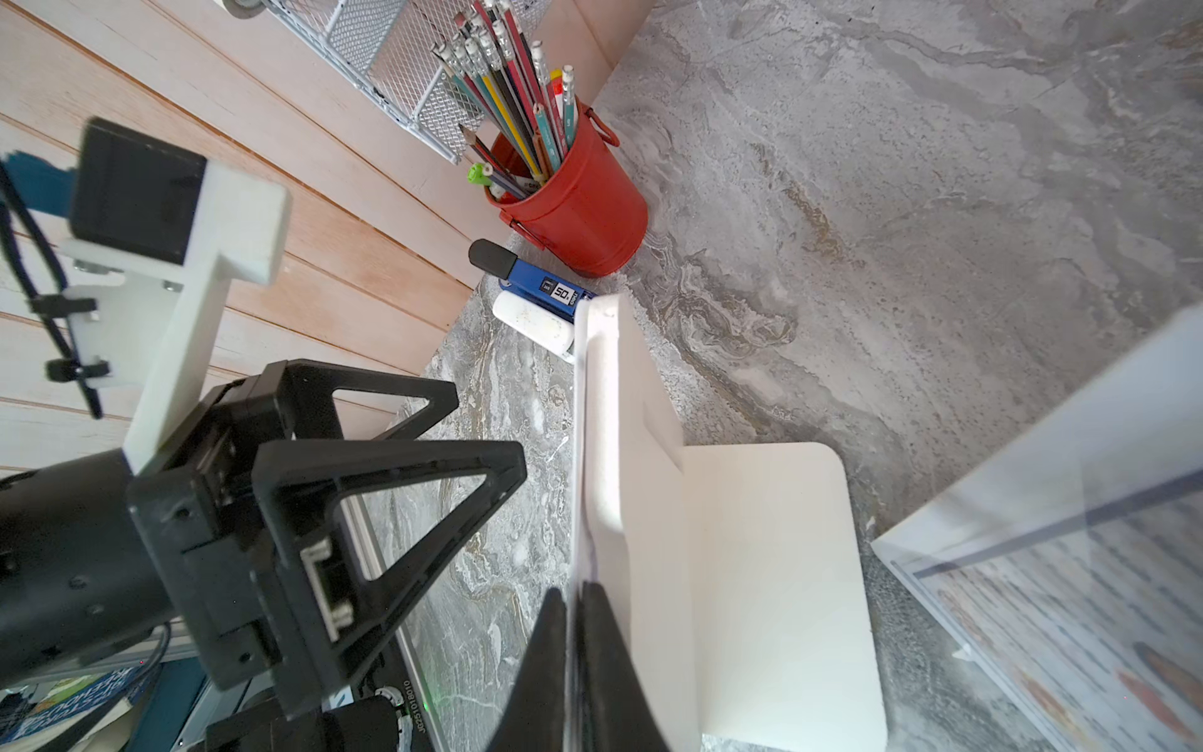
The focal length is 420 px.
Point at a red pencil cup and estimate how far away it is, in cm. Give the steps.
Location: (583, 217)
Edge pixels: (535, 244), (619, 165)
Size in the image = sqrt((619 - 535)^2 + (244 - 165)^2) = 115 px
Actual size ≈ 8.8 cm
Distance = focal length * actual size / size in the image = 420 * 8.8 / 115 = 32.1 cm
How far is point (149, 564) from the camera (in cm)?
11.7
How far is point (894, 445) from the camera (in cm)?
23.7
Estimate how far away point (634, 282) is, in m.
0.37
